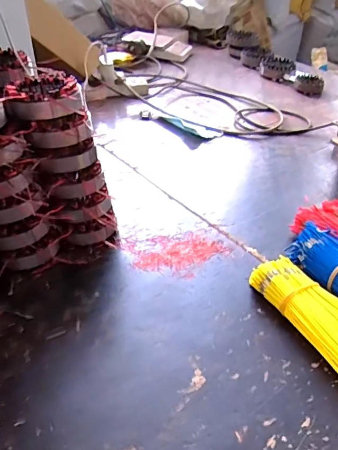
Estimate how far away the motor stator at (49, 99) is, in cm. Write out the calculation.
Opposite edges: (4, 105), (81, 86)
Physical size ~ 9.8 cm
Apparent size = sqrt((81 - 4)**2 + (105 - 86)**2) = 79 px
Focal length ~ 420 px
Depth = focal length * physical size / apparent size = 420 * 9.8 / 79 = 52.1 cm
